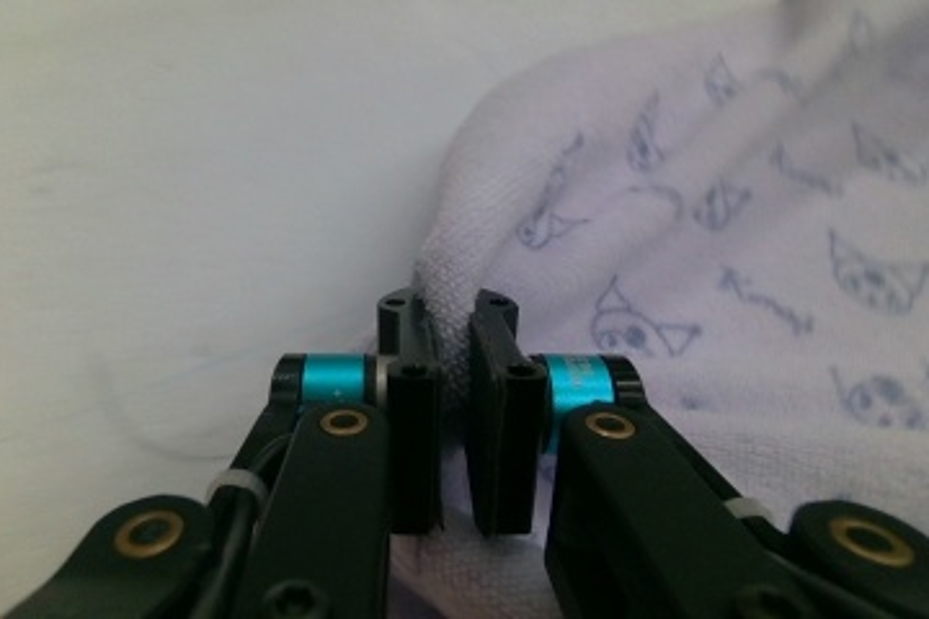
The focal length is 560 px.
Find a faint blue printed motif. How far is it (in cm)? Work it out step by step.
Pixel: (628, 334)
Opposite edges: (596, 308), (680, 355)
Span in the image = sqrt((680 - 596)^2 + (355 - 308)^2) = 96 px
Actual span: about 2.2 cm
Depth = focal length * actual span / span in the image = 560 * 2.2 / 96 = 12.8 cm
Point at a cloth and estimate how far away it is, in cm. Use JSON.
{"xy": [731, 251], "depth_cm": 15.8}
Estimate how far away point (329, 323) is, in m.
0.141
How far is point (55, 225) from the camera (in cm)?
15.0
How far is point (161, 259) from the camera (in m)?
0.147
